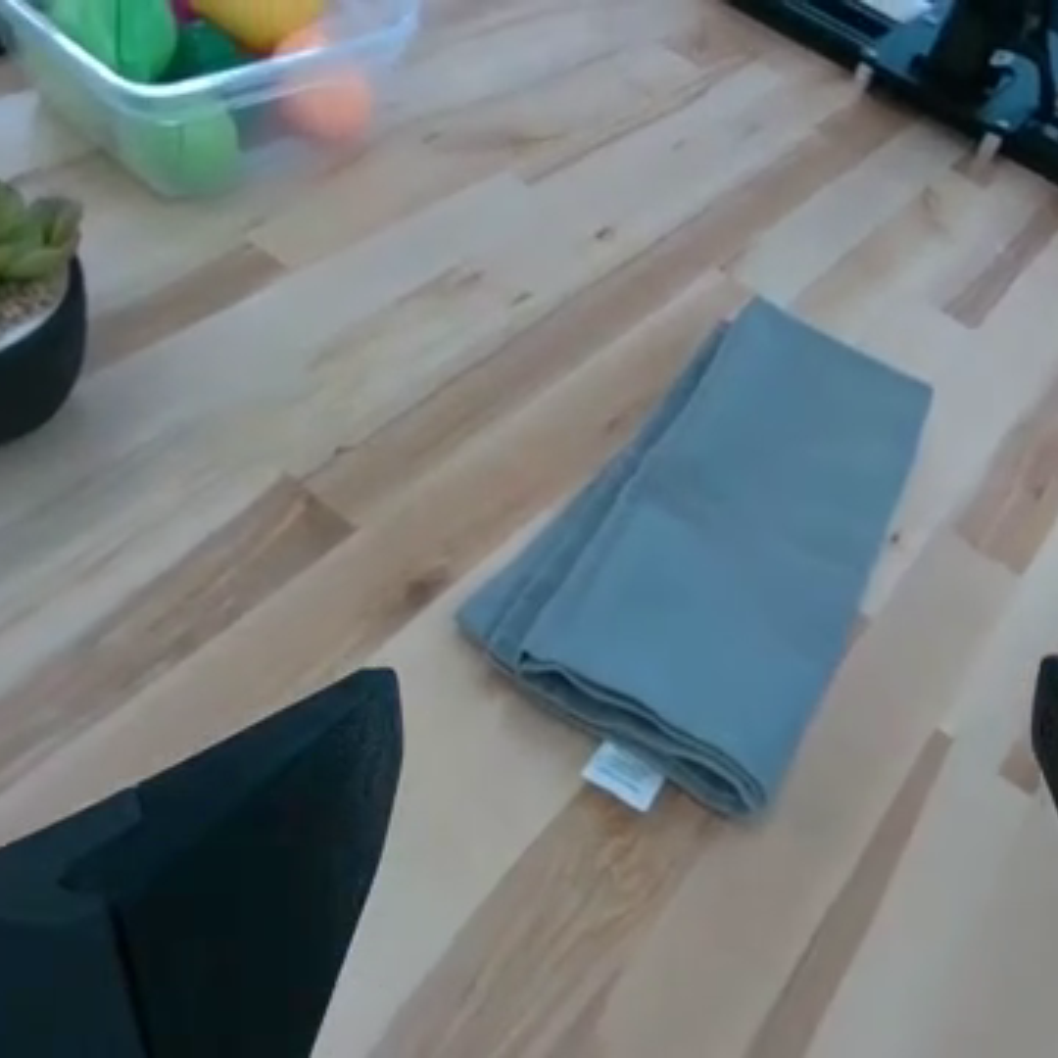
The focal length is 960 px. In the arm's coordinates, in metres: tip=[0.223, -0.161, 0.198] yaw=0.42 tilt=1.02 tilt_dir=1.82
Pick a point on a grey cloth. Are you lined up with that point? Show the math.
Grey cloth: pixel (665, 618)
Spot straight below the gripper: (472, 1037)
Error right in the picture ≈ 0.055 m
Error up in the picture ≈ 0.138 m
Picture right, in the arm's axes = (cos(yaw), sin(yaw)) = (cos(0.42), sin(0.42)) = (0.913, 0.408)
Picture up, in the arm's axes = (-sin(yaw), cos(yaw)) = (-0.408, 0.913)
Move = error right × picture right + error up × picture up = 0.055 × (0.913, 0.408) + 0.138 × (-0.408, 0.913) = (-0.006, 0.148) m
Target = tip + move = (0.223, -0.161) + (-0.006, 0.148) = (0.217, -0.013) m
Length of the move = √((-0.006)² + 0.148²) = 0.148 m
Lined up (within 0.02 m)? 0.148 ≥ 0.02, so no
